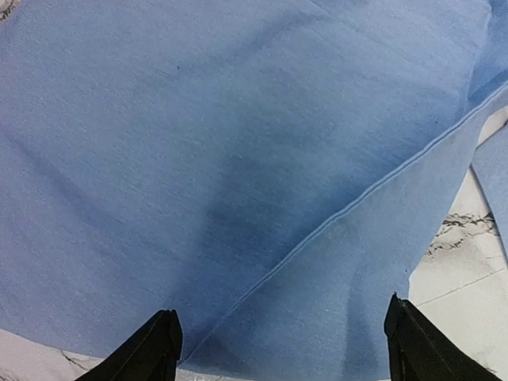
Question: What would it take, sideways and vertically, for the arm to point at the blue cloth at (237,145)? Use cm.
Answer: Left 2.0 centimeters, up 3.0 centimeters.

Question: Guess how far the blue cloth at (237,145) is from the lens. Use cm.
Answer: 16.3 centimeters.

